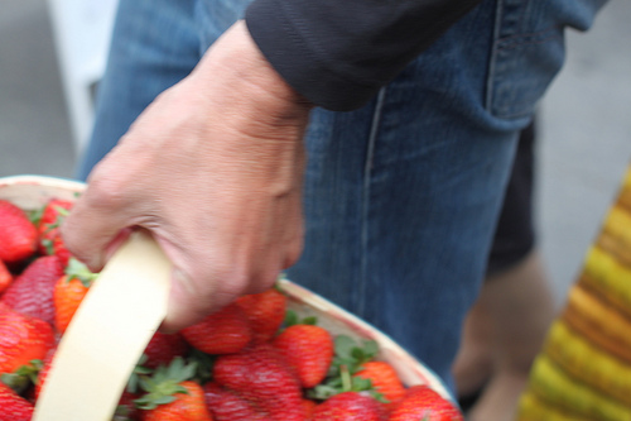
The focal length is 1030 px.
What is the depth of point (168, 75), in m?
0.476
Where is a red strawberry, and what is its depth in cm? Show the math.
Position in the image: (261, 381)
Edges: (221, 355), (303, 412)
Apparent size = sqrt((303 - 221)^2 + (412 - 355)^2) = 100 px
True size: about 3.8 cm
Distance = focal length * true size / apparent size = 1030 * 3.8 / 100 = 39.1 cm
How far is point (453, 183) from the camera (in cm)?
46.9
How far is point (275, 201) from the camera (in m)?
0.370
